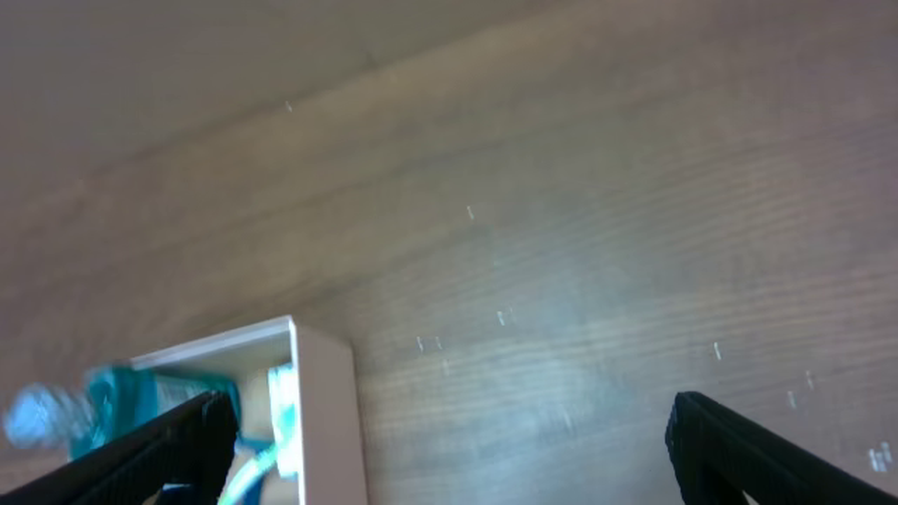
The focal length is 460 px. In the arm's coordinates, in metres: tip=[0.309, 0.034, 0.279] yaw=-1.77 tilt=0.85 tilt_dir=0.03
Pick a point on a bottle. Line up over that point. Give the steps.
Bottle: pixel (58, 418)
Spot straight below the gripper: (537, 434)
Gap right in the picture ≈ -0.280 m
Gap up in the picture ≈ 0.005 m
Picture right, in the arm's axes = (cos(yaw), sin(yaw)) = (cos(-1.77), sin(-1.77)) = (-0.198, -0.980)
Picture up, in the arm's axes = (-sin(yaw), cos(yaw)) = (0.980, -0.198)
Move = gap right × picture right + gap up × picture up = -0.280 × (-0.198, -0.980) + 0.005 × (0.980, -0.198) = (0.060, 0.273) m
New position = tip + move = (0.309, 0.034) + (0.060, 0.273) = (0.369, 0.307) m
Length of the move = √(0.060² + 0.273²) = 0.280 m
Lined up already (within 0.02 m)? 0.280 ≥ 0.02, so no
